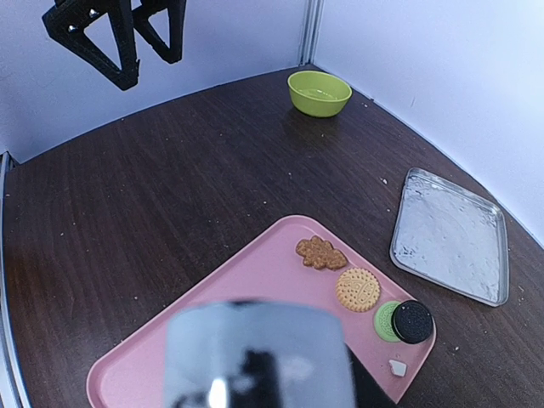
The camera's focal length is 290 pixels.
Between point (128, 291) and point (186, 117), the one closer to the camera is point (128, 291).
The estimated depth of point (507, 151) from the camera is 386 millimetres.
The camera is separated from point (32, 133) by 396 millimetres.
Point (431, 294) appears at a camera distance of 294 millimetres.
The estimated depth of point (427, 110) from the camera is 497 millimetres.
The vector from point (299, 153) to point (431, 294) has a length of 268 millimetres.
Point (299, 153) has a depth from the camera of 425 millimetres.
